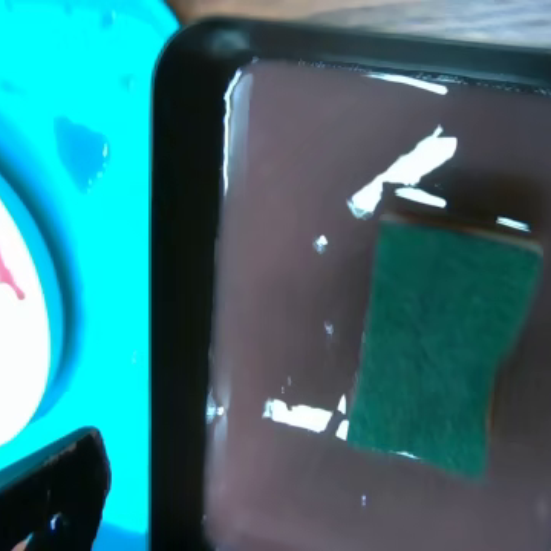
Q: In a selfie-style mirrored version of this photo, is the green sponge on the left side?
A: yes
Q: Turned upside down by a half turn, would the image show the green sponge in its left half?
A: yes
